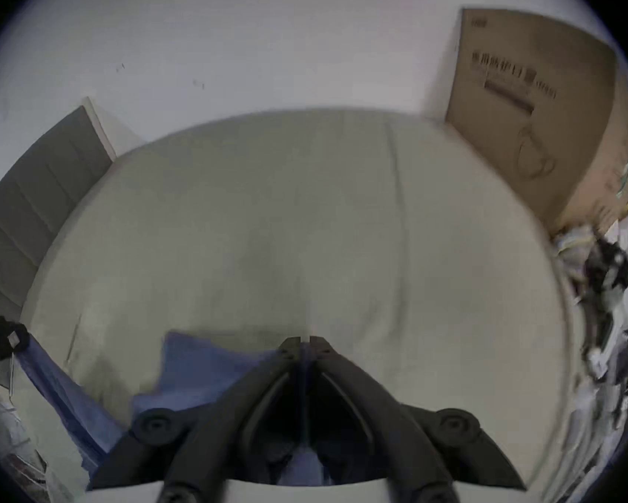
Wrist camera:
<question>The point at x=189, y=106 is how far from the camera?
A. 245 cm
B. 59 cm
C. 152 cm
D. 95 cm</question>
<answer>B</answer>
<question>What's the depth to the point at x=311, y=162?
A. 60 cm
B. 40 cm
C. 18 cm
D. 27 cm</question>
<answer>B</answer>
<question>dist the point at x=278, y=202 to the point at x=447, y=338?
A. 30 cm
B. 21 cm
C. 15 cm</question>
<answer>A</answer>
